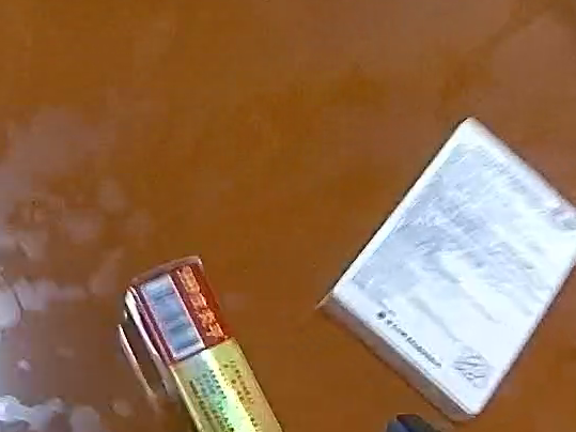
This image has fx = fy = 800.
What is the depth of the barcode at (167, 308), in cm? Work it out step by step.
Real size ≈ 2.6 cm
Edge pixels: (153, 278), (189, 354)
Size in the image = √((189 - 153)² + (354 - 278)²) = 84 px
Depth = focal length · real size / size in the image = 800 · 2.6 / 84 = 24.8 cm
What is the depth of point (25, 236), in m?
0.278
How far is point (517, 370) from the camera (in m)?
0.288
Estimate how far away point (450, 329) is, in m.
0.267
